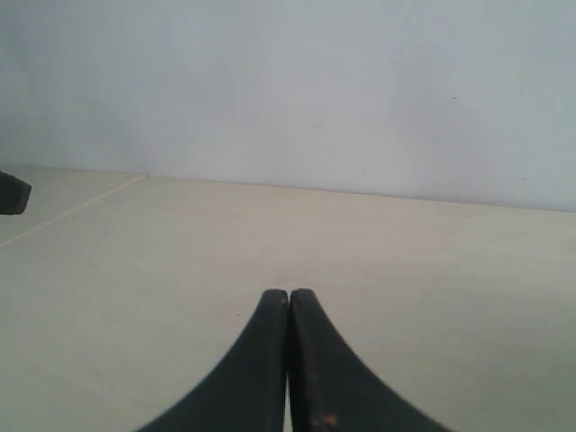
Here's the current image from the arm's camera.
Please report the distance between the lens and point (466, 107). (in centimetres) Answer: Looks like 65.4 centimetres.
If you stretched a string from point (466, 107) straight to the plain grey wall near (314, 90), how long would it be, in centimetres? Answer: ~24.9 centimetres
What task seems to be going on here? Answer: No clear task can be made out, as the gripper is just facing a mostly empty surface.
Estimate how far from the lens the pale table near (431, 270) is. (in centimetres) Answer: It's about 55.9 centimetres away.
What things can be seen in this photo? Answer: A bare pale surface, a plain greyish wall, dark gripper fingers at the bottom, and part of a dark object at the left edge.
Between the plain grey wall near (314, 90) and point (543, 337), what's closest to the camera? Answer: Point (543, 337), it seems.
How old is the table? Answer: Can't tell from the photo.
